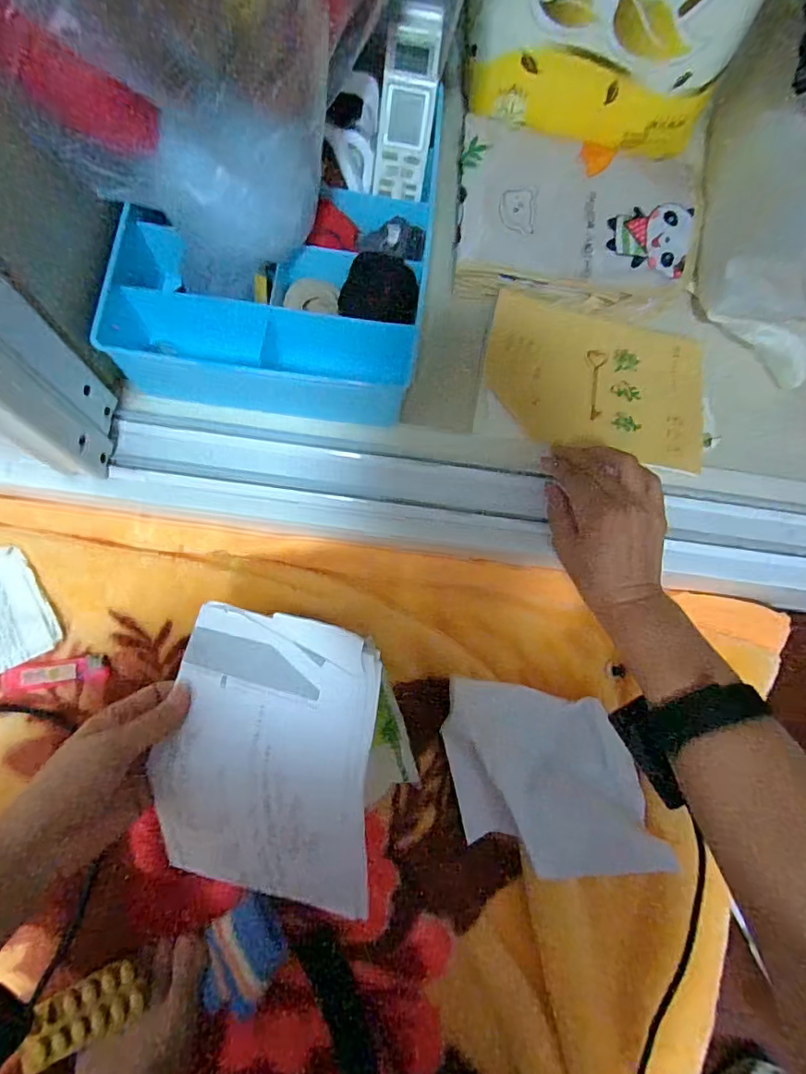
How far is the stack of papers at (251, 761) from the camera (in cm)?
33.2
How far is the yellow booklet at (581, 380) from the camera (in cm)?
47.8
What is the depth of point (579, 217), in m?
0.49
